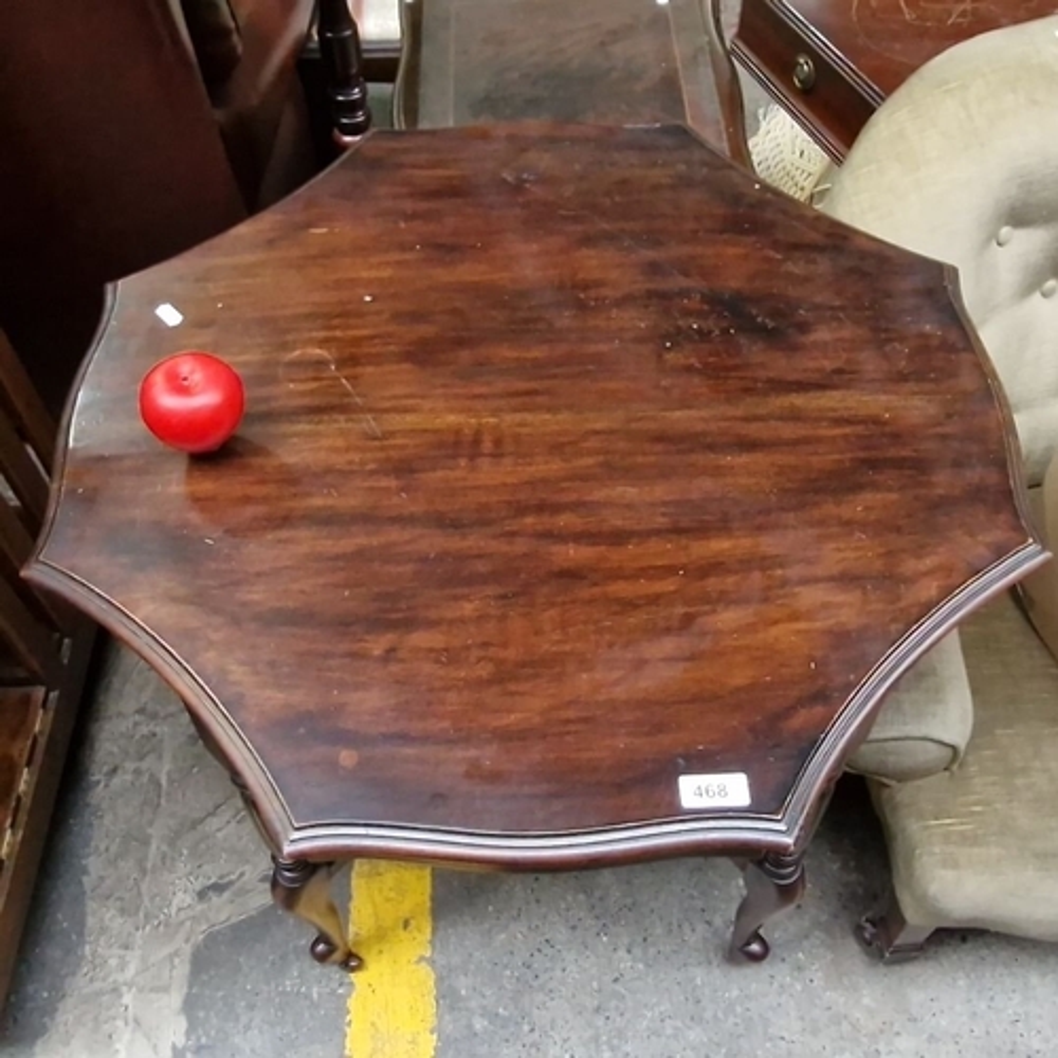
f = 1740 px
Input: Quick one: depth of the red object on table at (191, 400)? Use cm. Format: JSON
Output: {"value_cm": 117.6}
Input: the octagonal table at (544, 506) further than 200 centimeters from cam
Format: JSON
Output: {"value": false}
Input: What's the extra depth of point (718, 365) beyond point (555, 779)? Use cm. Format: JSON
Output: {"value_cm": 18.4}
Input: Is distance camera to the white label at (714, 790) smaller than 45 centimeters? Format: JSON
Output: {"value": false}
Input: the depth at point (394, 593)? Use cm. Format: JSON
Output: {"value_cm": 116.2}
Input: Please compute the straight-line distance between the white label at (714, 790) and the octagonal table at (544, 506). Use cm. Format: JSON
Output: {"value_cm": 23.5}
